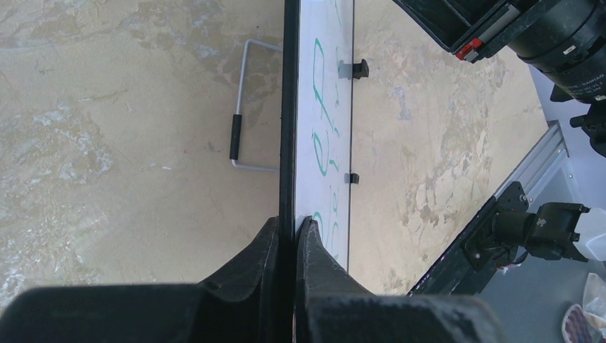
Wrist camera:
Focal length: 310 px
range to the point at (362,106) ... 0.45 meters
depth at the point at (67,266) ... 0.30 meters
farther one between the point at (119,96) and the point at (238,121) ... the point at (238,121)
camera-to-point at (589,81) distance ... 0.24 meters
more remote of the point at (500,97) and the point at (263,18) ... the point at (500,97)
